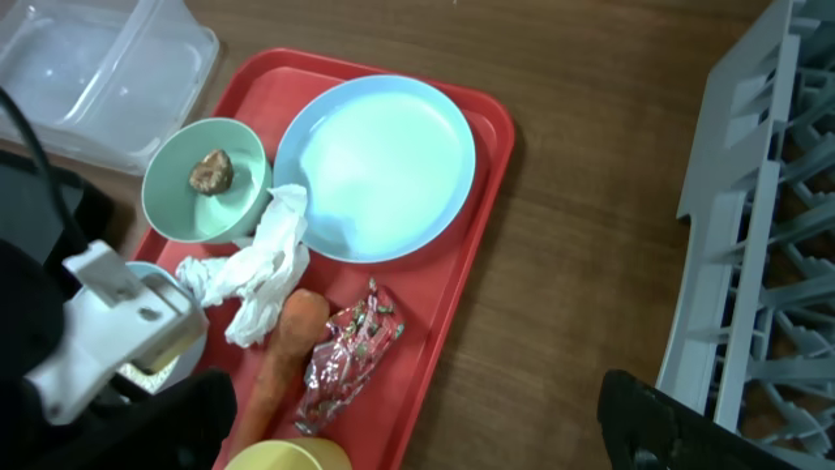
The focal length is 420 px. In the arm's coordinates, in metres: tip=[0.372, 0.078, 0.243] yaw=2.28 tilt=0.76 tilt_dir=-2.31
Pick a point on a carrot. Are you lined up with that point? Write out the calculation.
Carrot: at (305, 312)
Going straight down, the gripper lands at: (451, 380)
Offset right in the image ~ -0.112 m
Offset up in the image ~ 0.051 m
Image right, in the arm's axes = (cos(yaw), sin(yaw)) = (cos(2.28), sin(2.28)) = (-0.651, 0.759)
Image up, in the arm's axes = (-sin(yaw), cos(yaw)) = (-0.759, -0.651)
Move = offset right * image right + offset up * image up = -0.112 * (-0.651, 0.759) + 0.051 * (-0.759, -0.651) = (0.034, -0.118) m
Target = tip + move = (0.372, 0.078) + (0.034, -0.118) = (0.406, -0.040) m
Length of the move = sqrt(0.034**2 + (-0.118)**2) = 0.123 m
Lined up (within 0.02 m)? 0.123 >= 0.02, so no
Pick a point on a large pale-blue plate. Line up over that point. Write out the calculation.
Large pale-blue plate: at (379, 148)
Going straight down, the gripper lands at: (451, 380)
Offset right in the image ~ -0.064 m
Offset up in the image ~ 0.209 m
Image right, in the arm's axes = (cos(yaw), sin(yaw)) = (cos(2.28), sin(2.28)) = (-0.651, 0.759)
Image up, in the arm's axes = (-sin(yaw), cos(yaw)) = (-0.759, -0.651)
Move = offset right * image right + offset up * image up = -0.064 * (-0.651, 0.759) + 0.209 * (-0.759, -0.651) = (-0.117, -0.185) m
Target = tip + move = (0.372, 0.078) + (-0.117, -0.185) = (0.255, -0.107) m
Length of the move = sqrt((-0.117)**2 + (-0.185)**2) = 0.219 m
Lined up to begin with (within 0.02 m)? 0.219 >= 0.02, so no
